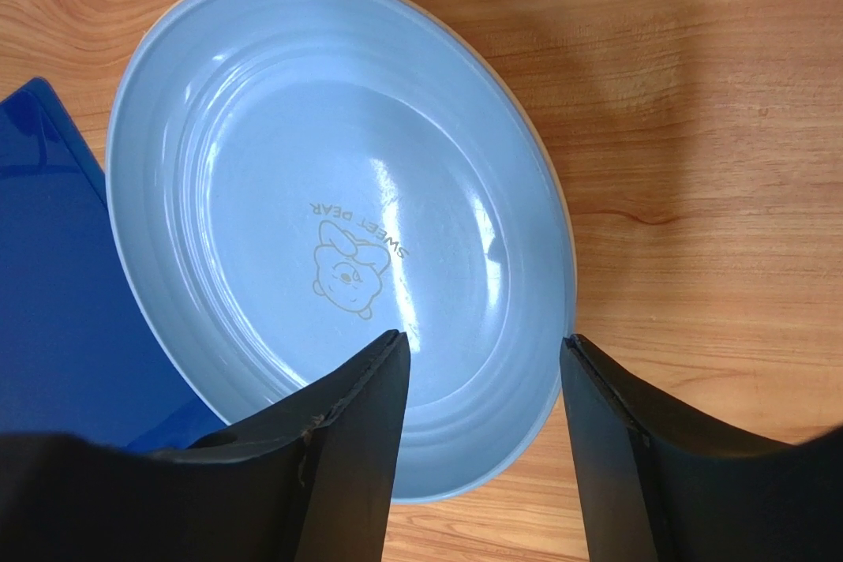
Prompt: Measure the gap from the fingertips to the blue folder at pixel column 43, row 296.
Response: approx 30.2 centimetres

